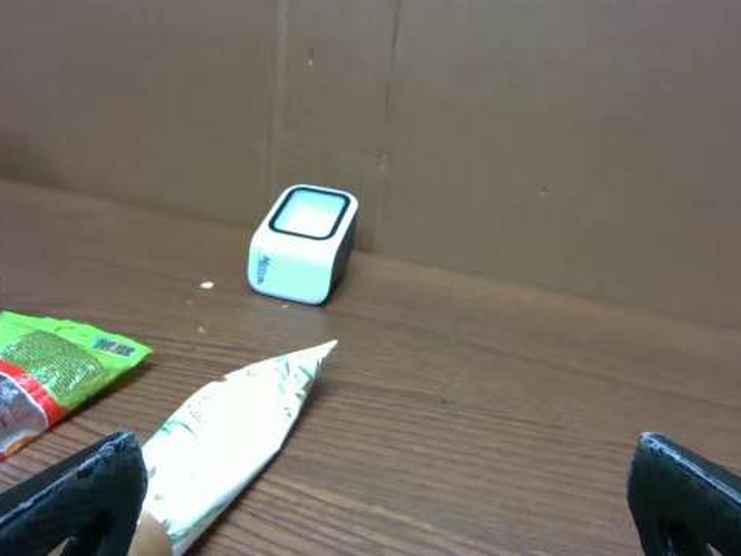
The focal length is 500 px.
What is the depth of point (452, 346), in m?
0.481
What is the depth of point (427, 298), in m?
0.567
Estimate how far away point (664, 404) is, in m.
0.437
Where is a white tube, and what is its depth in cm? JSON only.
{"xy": [218, 440], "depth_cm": 29.4}
